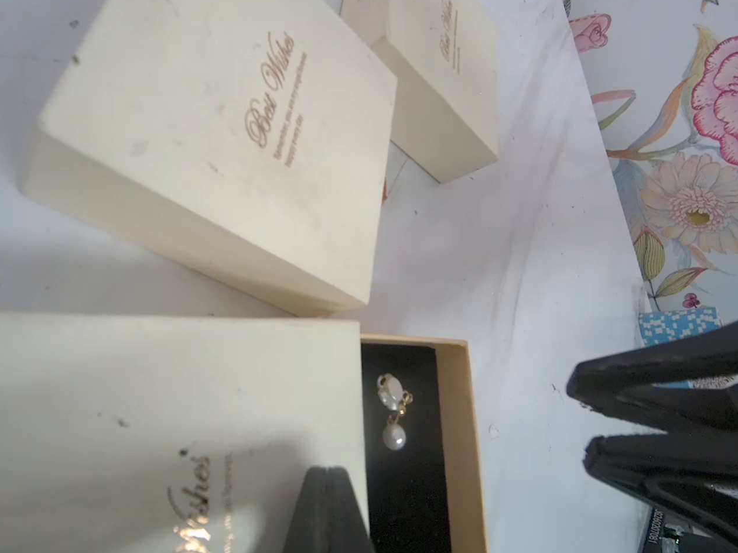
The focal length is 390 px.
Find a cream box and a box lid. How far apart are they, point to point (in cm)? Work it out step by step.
Cream box: pixel (212, 136), depth: about 9.7 cm
Box lid: pixel (126, 440), depth: about 6.9 cm
Offset in the image plane: about 6.0 cm
Depth offset = 9.7 - 6.9 = 2.8 cm
Straight-line distance = sqrt(offset in the image plane^2 + depth offset^2) = sqrt(6.0^2 + 2.8^2) = 6.6 cm
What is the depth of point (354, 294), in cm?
11.7
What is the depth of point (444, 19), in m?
0.20
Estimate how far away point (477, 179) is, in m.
0.26
